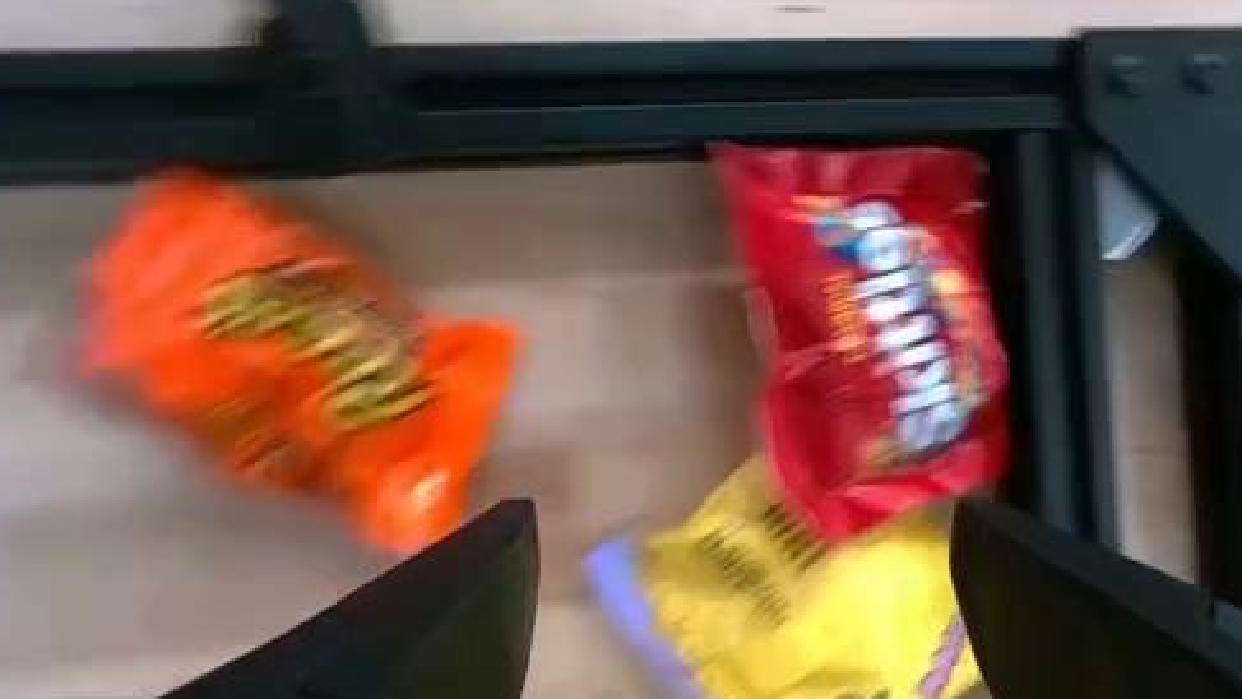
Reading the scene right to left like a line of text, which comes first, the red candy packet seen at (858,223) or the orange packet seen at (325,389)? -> the red candy packet
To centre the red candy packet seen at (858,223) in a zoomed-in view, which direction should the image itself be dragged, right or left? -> left
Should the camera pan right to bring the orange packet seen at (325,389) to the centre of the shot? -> no
